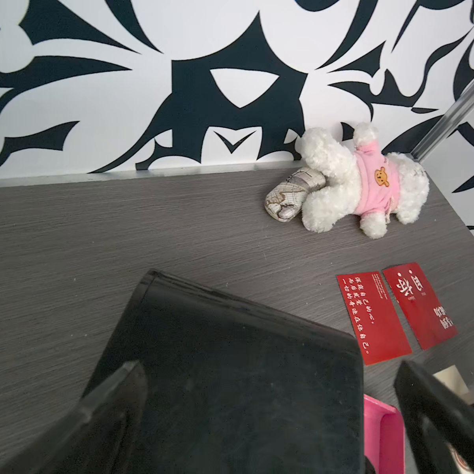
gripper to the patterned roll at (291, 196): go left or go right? Pretty sure it's right.
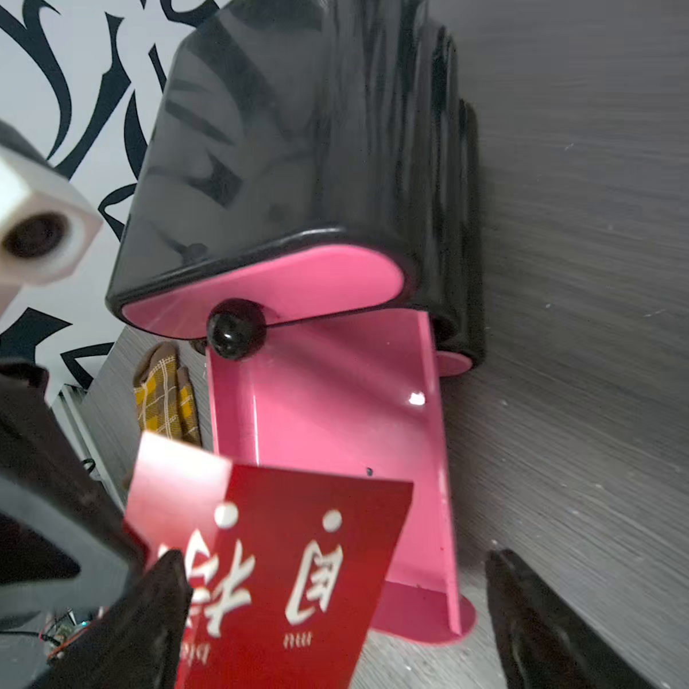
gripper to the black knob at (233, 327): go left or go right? Pretty sure it's left.
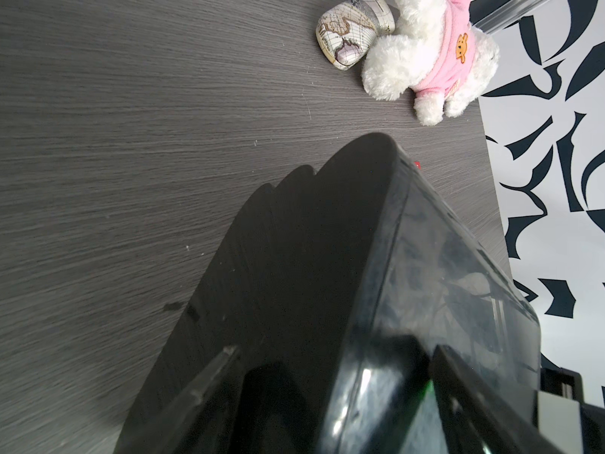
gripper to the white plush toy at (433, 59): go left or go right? Pretty sure it's right.
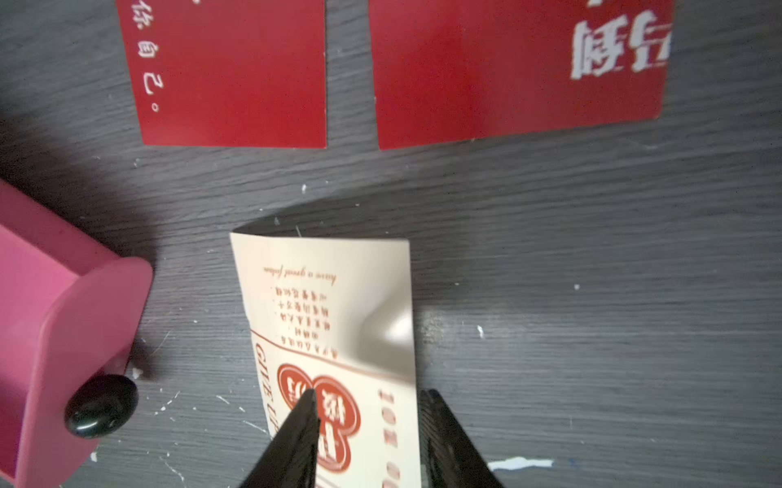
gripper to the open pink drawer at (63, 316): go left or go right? Pretty sure it's left.
